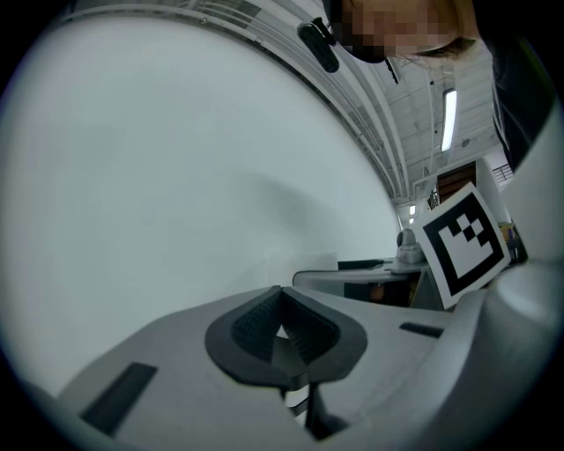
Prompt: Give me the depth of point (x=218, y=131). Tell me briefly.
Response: Point (x=218, y=131) is at a depth of 23.7cm.

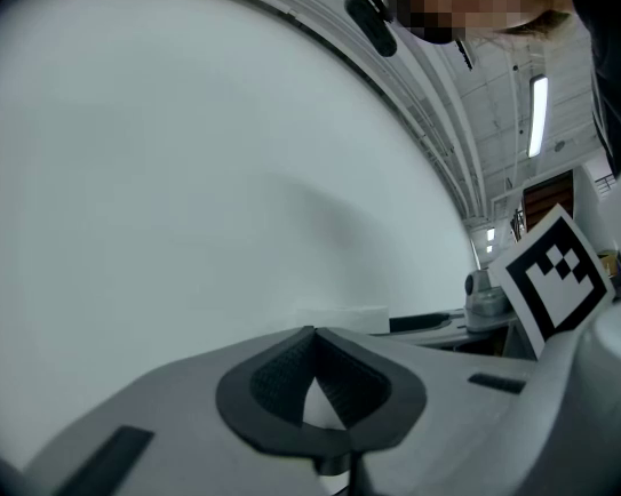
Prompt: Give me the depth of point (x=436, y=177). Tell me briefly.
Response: Point (x=436, y=177) is at a depth of 146.8cm.

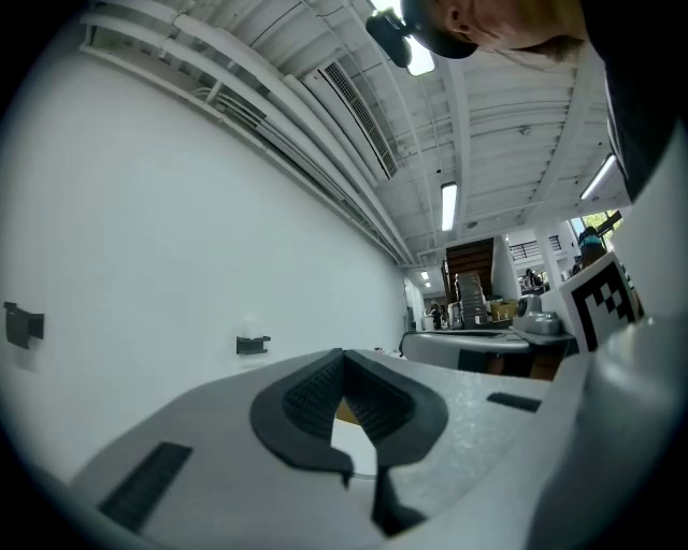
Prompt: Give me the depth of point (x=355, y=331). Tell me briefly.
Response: Point (x=355, y=331) is at a depth of 181.0cm.

